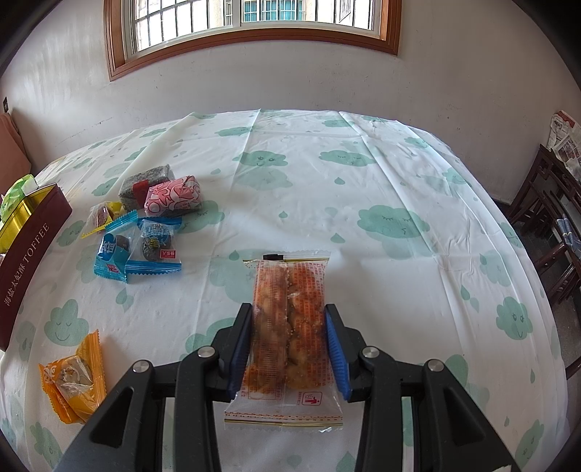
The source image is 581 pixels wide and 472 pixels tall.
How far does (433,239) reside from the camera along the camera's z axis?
0.561 feet

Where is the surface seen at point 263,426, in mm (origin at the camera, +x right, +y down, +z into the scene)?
(-11, 87, 85)

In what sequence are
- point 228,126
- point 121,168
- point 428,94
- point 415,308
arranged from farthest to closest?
point 428,94 → point 228,126 → point 121,168 → point 415,308

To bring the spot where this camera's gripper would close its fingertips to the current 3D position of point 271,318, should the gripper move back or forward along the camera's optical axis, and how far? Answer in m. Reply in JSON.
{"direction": "back", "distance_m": 0.021}

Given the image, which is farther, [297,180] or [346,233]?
[297,180]

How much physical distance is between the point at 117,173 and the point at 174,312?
28.4 centimetres

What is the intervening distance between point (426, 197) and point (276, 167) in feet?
0.573

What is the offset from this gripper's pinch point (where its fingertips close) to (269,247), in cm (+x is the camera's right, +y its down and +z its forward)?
(-1.3, -4.0, 3.4)

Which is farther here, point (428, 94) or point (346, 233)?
point (428, 94)

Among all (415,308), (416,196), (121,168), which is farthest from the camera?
(121,168)

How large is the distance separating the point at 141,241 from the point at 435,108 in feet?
4.466

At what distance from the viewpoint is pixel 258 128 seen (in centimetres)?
32.5

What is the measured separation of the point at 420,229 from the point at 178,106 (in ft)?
4.085

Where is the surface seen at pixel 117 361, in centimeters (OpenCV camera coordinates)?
(-10.9, 7.1, 10.0)

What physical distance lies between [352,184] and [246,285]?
153 mm

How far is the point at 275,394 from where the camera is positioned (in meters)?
0.092

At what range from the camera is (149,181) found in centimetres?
18.2

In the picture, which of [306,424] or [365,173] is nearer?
[306,424]

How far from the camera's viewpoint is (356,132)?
12.90 inches

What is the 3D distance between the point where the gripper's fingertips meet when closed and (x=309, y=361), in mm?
36

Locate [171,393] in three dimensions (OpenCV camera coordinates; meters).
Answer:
(-0.042, 0.052, 0.061)

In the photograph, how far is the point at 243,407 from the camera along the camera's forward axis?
0.296ft

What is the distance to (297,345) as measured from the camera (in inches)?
4.00

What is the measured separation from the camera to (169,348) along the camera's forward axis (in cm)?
11.2

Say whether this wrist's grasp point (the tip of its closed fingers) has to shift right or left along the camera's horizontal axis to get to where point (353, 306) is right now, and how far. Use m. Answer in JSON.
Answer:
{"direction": "right", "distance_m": 0.040}

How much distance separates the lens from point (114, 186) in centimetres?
21.5

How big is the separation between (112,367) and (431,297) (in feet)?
0.736
